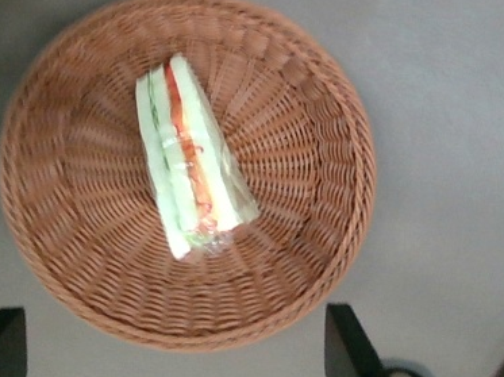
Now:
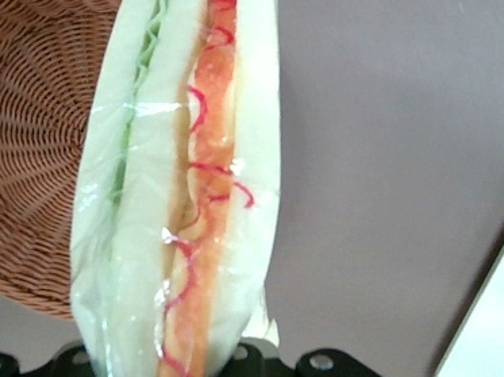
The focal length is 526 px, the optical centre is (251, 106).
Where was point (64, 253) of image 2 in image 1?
[133, 274]
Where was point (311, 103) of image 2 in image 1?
[396, 149]
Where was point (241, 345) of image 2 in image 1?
on the gripper
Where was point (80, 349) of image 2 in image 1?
on the gripper
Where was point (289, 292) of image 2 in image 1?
hidden
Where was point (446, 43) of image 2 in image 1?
out of view
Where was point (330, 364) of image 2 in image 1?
on the gripper
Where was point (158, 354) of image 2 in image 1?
out of view
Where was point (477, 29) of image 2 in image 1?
out of view
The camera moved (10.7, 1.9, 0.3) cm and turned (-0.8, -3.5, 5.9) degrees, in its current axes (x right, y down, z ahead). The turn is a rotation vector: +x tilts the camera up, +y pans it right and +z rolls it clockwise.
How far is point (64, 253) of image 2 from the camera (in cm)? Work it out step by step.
Same point in image 1: (133, 274)
Lens distortion: small
Without the rotation = (133, 274) rotated by (0.8, 3.5, -5.9) degrees = (184, 274)
Shift in x = 184 - 64 = 120 px
Pixels from centre = 184 - 251 = -67 px
Depth = (focal length * move right - pixels from centre * move ahead) / shift = (526 * 10.7 - (-67) * 0.3) / 120 = (5628.2 - (-20.1)) / 120 = 5648.3 / 120 = 47.1 cm
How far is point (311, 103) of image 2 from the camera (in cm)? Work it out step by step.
Same point in image 1: (396, 149)
Lens distortion: small
Without the rotation = (396, 149) rotated by (0.8, 3.5, -5.9) degrees = (434, 125)
Shift in x = 434 - 311 = 123 px
Pixels from centre = 434 - 251 = 183 px
Depth = (focal length * move right - pixels from centre * move ahead) / shift = (526 * 10.7 - 183 * 0.3) / 123 = (5628.2 - 54.9) / 123 = 5573.3 / 123 = 45.3 cm
